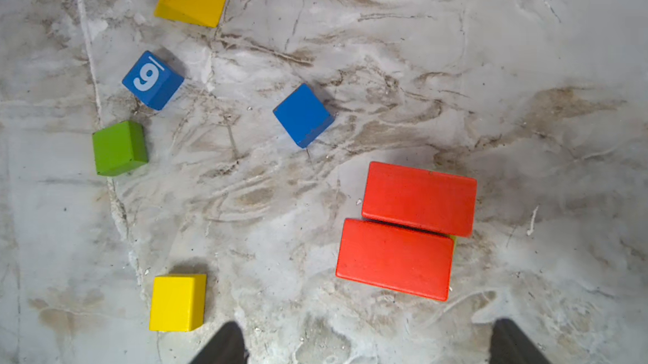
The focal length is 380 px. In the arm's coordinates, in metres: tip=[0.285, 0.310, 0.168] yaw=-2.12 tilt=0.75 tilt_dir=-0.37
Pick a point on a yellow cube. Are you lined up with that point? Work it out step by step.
Yellow cube: pixel (177, 304)
Going straight down, the gripper lands at: (396, 287)
Offset right in the picture ≈ -0.142 m
Offset up in the picture ≈ -0.015 m
Picture right, in the arm's axes = (cos(yaw), sin(yaw)) = (cos(-2.12), sin(-2.12)) = (-0.522, -0.853)
Picture up, in the arm's axes = (-sin(yaw), cos(yaw)) = (0.853, -0.522)
Move = offset right · picture right + offset up · picture up = -0.142 · (-0.522, -0.853) + (-0.015) · (0.853, -0.522) = (0.061, 0.129) m
New position = tip + move = (0.285, 0.310) + (0.061, 0.129) = (0.346, 0.439) m
Length of the move = √(0.061² + 0.129²) = 0.143 m
Lined up (within 0.02 m)? 0.143 ≥ 0.02, so no
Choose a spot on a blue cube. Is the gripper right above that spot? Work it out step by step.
Blue cube: pixel (304, 117)
Going straight down, the gripper lands at: (396, 287)
Offset right in the picture ≈ -0.063 m
Offset up in the picture ≈ 0.097 m
Picture right, in the arm's axes = (cos(yaw), sin(yaw)) = (cos(-2.12), sin(-2.12)) = (-0.522, -0.853)
Picture up, in the arm's axes = (-sin(yaw), cos(yaw)) = (0.853, -0.522)
Move = offset right · picture right + offset up · picture up = -0.063 · (-0.522, -0.853) + 0.097 · (0.853, -0.522) = (0.116, 0.003) m
New position = tip + move = (0.285, 0.310) + (0.116, 0.003) = (0.401, 0.313) m
Length of the move = √(0.116² + 0.003²) = 0.116 m
Lined up (within 0.02 m)? 0.116 ≥ 0.02, so no
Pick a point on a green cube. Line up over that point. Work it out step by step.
Green cube: pixel (118, 142)
Going straight down, the gripper lands at: (396, 287)
Offset right in the picture ≈ -0.199 m
Offset up in the picture ≈ 0.086 m
Picture right, in the arm's axes = (cos(yaw), sin(yaw)) = (cos(-2.12), sin(-2.12)) = (-0.522, -0.853)
Picture up, in the arm's axes = (-sin(yaw), cos(yaw)) = (0.853, -0.522)
Move = offset right · picture right + offset up · picture up = -0.199 · (-0.522, -0.853) + 0.086 · (0.853, -0.522) = (0.177, 0.125) m
New position = tip + move = (0.285, 0.310) + (0.177, 0.125) = (0.462, 0.435) m
Length of the move = √(0.177² + 0.125²) = 0.217 m
Already lined up (within 0.02 m)? 0.217 ≥ 0.02, so no
